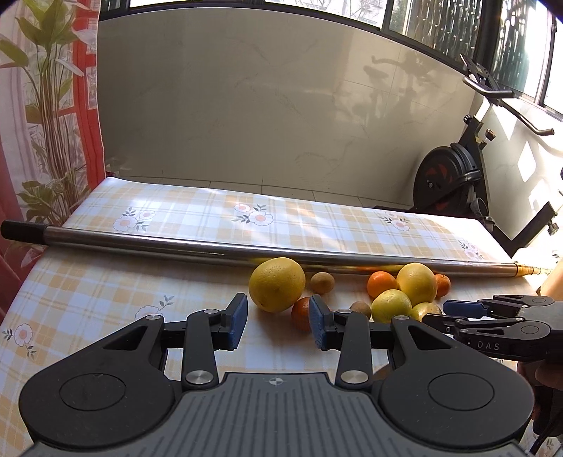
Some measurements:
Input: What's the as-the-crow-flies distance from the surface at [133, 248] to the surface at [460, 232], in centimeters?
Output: 63.2 centimeters
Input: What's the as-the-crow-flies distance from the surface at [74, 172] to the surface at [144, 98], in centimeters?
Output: 73.6 centimeters
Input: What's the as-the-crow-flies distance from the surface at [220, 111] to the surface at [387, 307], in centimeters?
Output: 127.4 centimeters
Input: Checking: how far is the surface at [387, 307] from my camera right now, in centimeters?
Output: 26.0 centimeters
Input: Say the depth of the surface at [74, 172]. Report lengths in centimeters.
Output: 62.4 centimeters
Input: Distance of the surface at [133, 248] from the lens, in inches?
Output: 11.6 inches
